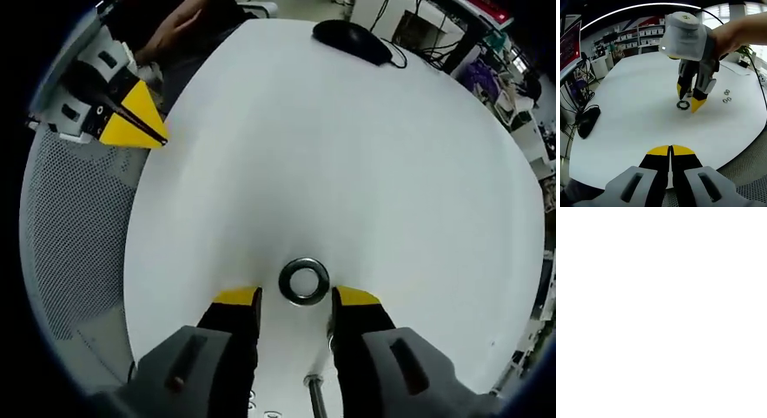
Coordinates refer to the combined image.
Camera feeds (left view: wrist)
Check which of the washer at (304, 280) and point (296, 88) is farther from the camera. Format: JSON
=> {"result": "point (296, 88)"}
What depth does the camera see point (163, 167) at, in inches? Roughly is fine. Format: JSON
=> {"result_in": 6}
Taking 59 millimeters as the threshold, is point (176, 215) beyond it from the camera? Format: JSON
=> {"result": true}
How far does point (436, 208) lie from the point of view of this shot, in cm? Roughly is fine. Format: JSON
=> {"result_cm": 13}
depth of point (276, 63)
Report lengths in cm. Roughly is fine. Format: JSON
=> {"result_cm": 16}
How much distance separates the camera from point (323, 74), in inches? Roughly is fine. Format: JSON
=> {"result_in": 6}
